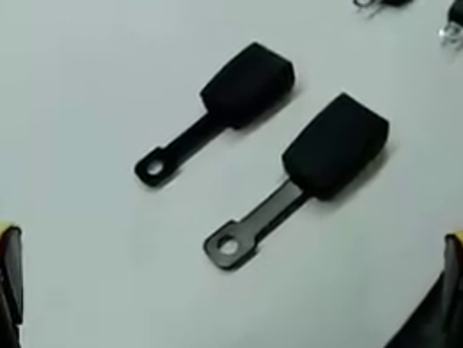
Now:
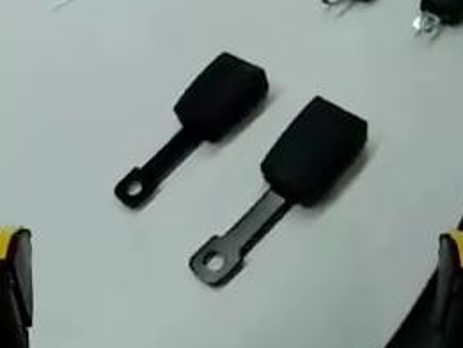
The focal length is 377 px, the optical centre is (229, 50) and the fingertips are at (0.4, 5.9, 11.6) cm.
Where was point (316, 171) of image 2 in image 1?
[336, 166]
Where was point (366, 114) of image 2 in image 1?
[388, 115]
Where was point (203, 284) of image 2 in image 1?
[215, 268]
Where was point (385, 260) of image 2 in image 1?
[395, 259]
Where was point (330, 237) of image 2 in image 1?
[345, 231]
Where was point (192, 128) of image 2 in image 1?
[217, 114]
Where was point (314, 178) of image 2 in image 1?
[334, 173]
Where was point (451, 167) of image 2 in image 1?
out of view
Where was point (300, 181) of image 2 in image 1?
[319, 175]
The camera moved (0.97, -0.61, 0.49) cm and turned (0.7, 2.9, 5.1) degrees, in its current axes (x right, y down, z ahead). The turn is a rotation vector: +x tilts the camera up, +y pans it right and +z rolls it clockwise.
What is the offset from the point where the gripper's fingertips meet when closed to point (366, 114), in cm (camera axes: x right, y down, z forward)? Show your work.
In image 1: (388, 115)
Lens distortion: too large to triangulate
Estimated depth ≈ 29.7 cm
Right of the camera ≈ 11.4 cm
Down from the camera ≈ 5.3 cm
From the fingertips = (right, down, depth) - fingertips = (11.4, 5.3, 29.7) - (0.4, 5.9, 11.6) = (11.0, -0.6, 18.1) cm
Would closing now pinch that exact spot? no
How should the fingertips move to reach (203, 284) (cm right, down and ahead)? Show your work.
In image 1: (215, 268)
Lens distortion: too large to triangulate
Estimated depth ≈ 21.7 cm
Right of the camera ≈ -1.8 cm
Down from the camera ≈ 15.7 cm
From the fingertips = (right, down, depth) - fingertips = (-1.8, 15.7, 21.7) - (0.4, 5.9, 11.6) = (-2.2, 9.8, 10.1) cm
Would closing now pinch that exact spot? no
